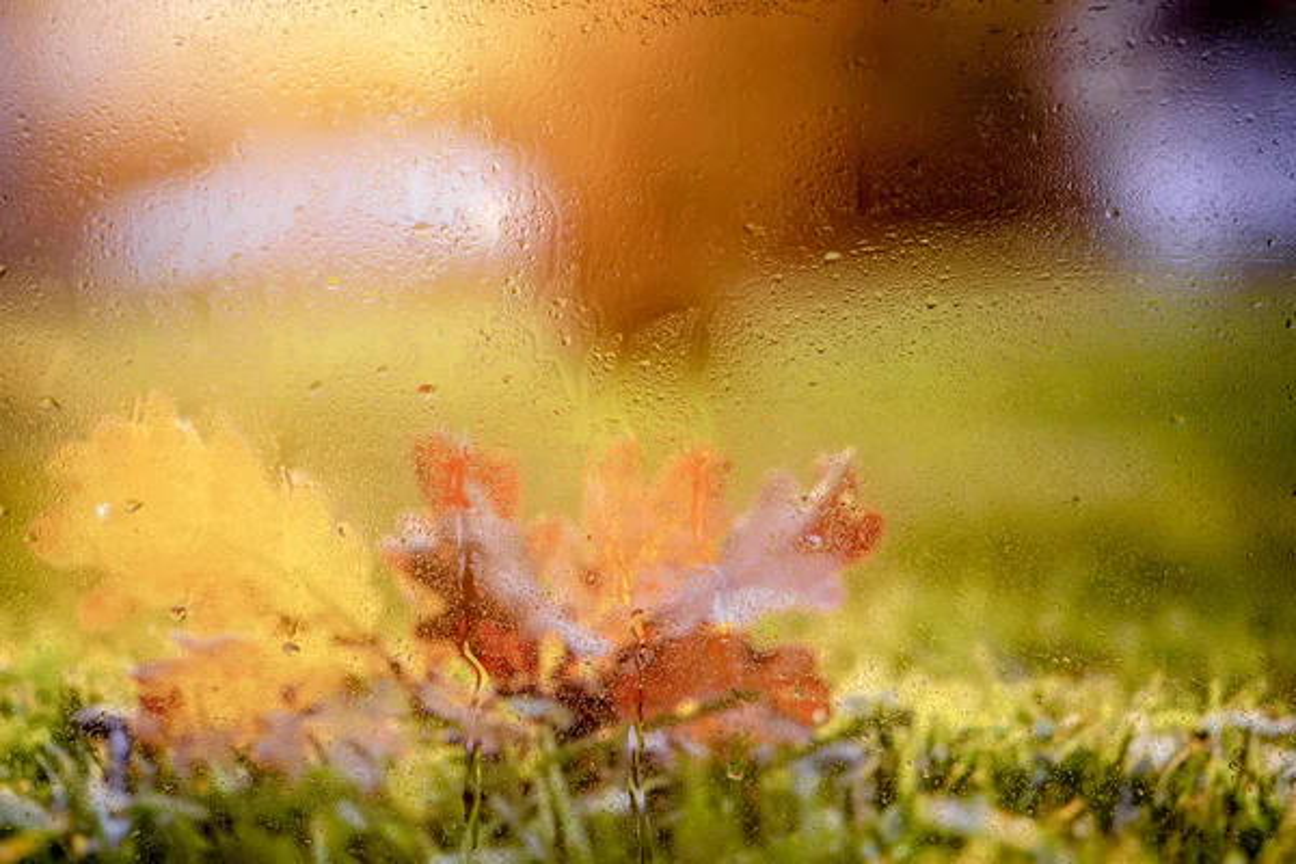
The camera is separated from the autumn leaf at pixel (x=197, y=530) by 27.7 cm.
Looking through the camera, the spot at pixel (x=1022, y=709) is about 27.5 cm away.
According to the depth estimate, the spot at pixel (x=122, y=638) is 27.9 cm from the camera.
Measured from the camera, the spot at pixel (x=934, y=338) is 27.7 cm away.
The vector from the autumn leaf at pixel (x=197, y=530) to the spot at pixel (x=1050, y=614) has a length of 20.1 cm.
